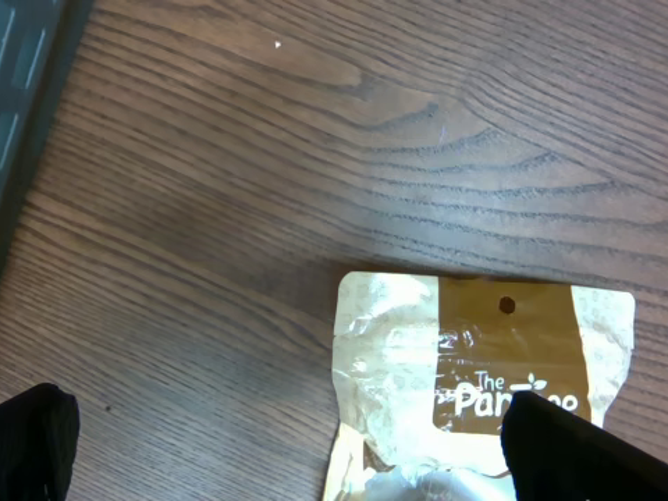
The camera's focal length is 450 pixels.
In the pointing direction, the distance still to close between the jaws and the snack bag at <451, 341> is 85 millimeters.
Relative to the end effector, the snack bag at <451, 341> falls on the right.
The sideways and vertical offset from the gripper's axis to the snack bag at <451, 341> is 72 millimeters to the right and 47 millimeters down.
